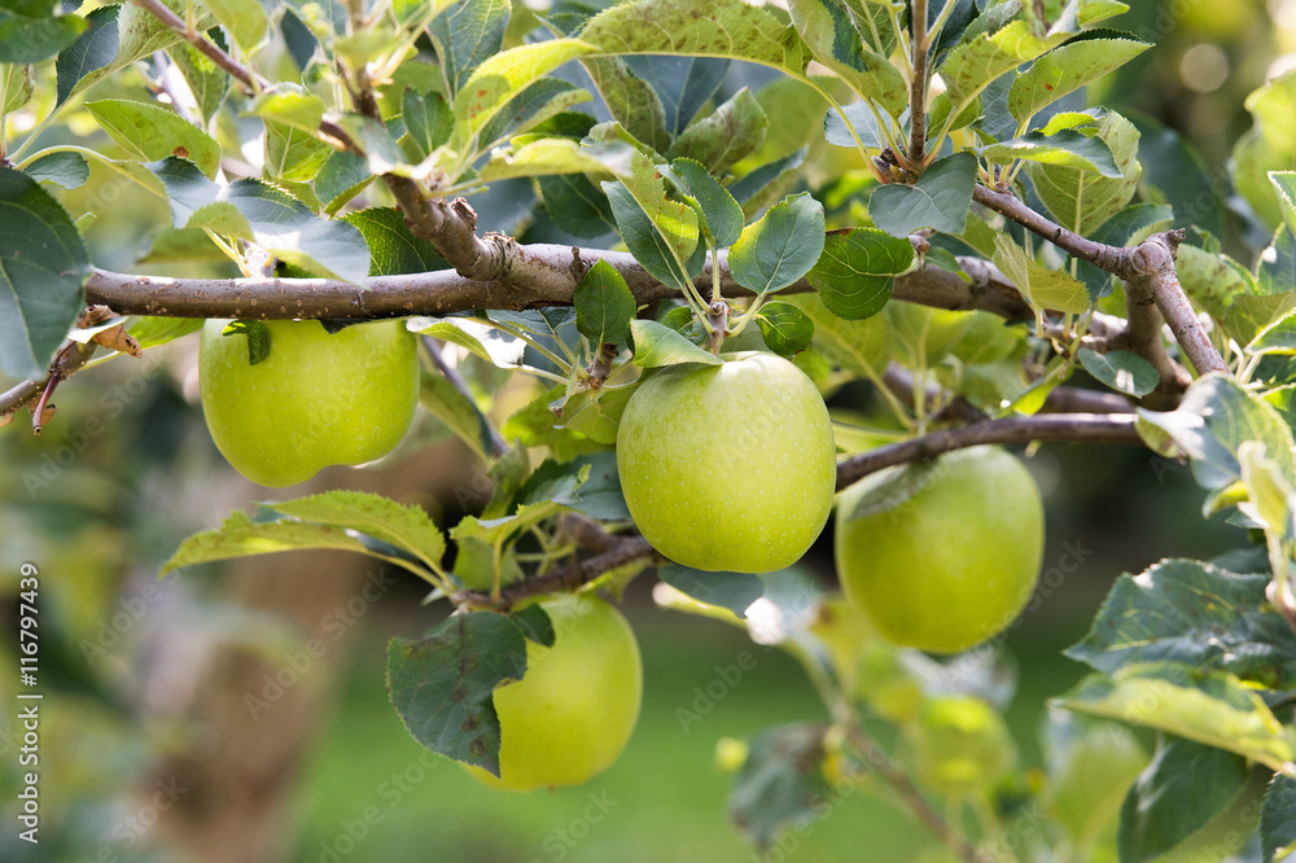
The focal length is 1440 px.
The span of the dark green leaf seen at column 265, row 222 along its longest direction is 3 in.
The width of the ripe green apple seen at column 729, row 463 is 3 in.
